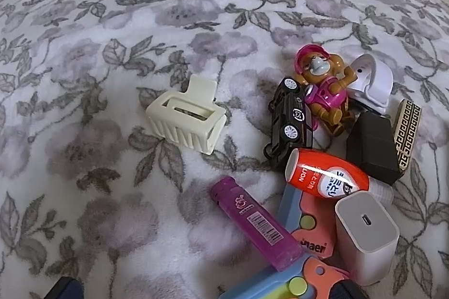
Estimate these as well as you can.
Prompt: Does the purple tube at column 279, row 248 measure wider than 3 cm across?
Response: no

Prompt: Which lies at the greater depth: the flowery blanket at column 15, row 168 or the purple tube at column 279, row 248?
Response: the flowery blanket

